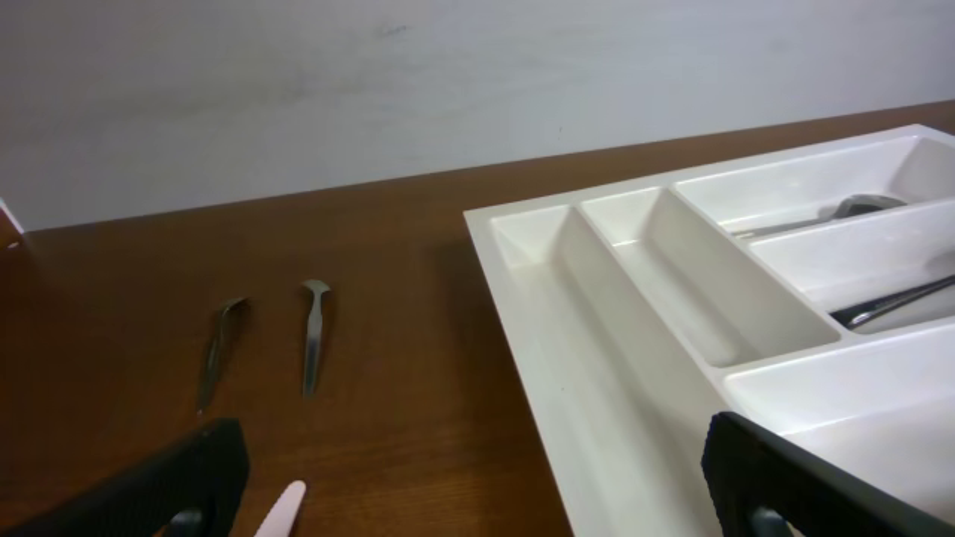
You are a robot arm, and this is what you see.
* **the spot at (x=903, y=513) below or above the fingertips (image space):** below
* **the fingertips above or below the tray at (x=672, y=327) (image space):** below
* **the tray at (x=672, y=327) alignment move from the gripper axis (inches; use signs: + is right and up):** 4.3, -3.0
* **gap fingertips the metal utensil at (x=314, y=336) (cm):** 30.6
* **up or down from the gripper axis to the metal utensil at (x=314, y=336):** down
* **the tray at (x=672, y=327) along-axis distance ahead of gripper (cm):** 15.9
